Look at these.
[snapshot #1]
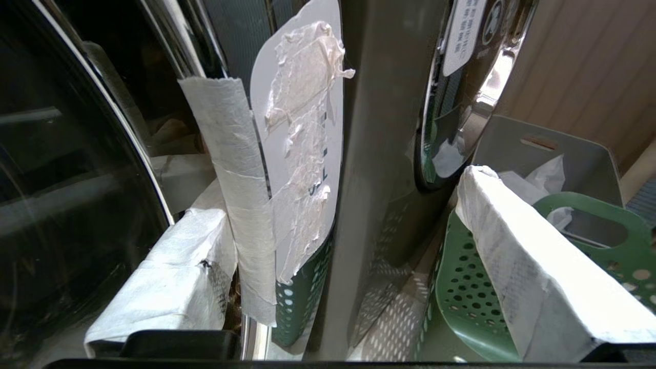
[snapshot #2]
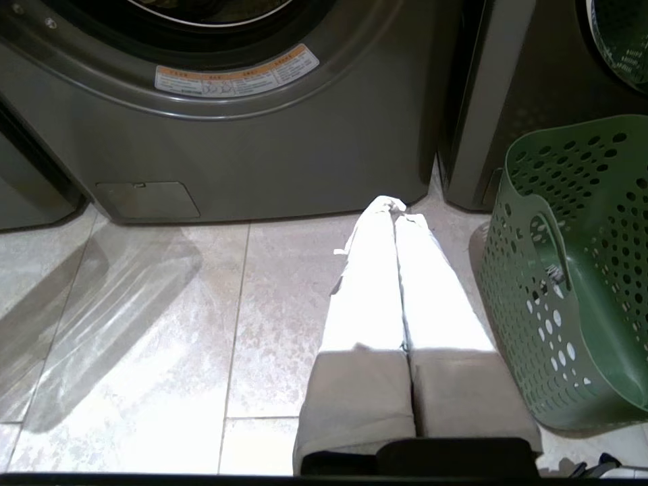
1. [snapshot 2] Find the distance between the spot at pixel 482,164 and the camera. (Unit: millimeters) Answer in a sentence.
The camera is separated from the spot at pixel 482,164 by 774 mm.
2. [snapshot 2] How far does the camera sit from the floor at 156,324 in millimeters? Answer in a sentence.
The z-distance from the camera to the floor at 156,324 is 828 mm.
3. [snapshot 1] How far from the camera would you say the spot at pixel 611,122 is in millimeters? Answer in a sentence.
The camera depth at the spot at pixel 611,122 is 657 mm.
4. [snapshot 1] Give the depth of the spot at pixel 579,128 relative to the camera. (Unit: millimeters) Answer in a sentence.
Seen from the camera, the spot at pixel 579,128 lies at a depth of 686 mm.
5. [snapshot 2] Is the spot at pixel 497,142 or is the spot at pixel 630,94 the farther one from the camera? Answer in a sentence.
Of the two, the spot at pixel 497,142 and the spot at pixel 630,94, the farther is the spot at pixel 497,142.
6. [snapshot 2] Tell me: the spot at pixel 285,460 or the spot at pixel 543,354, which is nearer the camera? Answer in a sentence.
Out of the spot at pixel 285,460 and the spot at pixel 543,354, closest to the camera is the spot at pixel 543,354.
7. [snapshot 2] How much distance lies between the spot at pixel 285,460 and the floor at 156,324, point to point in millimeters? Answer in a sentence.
The actual distance between the spot at pixel 285,460 and the floor at 156,324 is close to 345 mm.
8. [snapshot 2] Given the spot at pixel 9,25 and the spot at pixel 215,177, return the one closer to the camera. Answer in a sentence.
Out of the spot at pixel 9,25 and the spot at pixel 215,177, closest to the camera is the spot at pixel 9,25.
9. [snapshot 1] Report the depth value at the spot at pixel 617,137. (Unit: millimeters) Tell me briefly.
The depth of the spot at pixel 617,137 is 670 mm.
